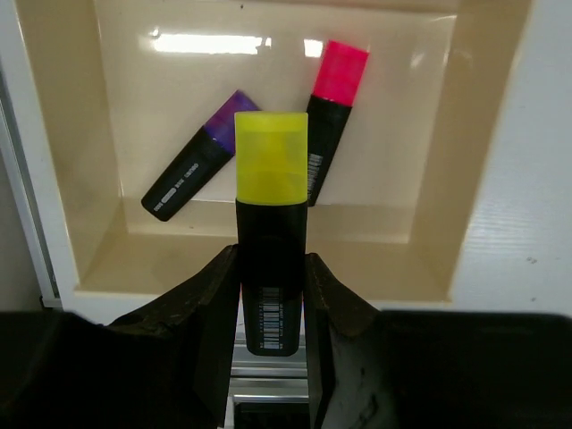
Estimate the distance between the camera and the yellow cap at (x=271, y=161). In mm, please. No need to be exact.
118 millimetres

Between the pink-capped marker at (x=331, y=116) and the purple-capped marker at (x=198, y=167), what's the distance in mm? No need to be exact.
91 millimetres

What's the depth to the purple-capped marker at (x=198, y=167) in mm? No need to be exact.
229 millimetres

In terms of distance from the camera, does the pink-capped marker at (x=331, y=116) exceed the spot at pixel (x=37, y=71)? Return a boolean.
True

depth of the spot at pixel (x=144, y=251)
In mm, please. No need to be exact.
245 millimetres

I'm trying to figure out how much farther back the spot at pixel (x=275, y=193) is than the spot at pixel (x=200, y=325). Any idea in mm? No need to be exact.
50 millimetres

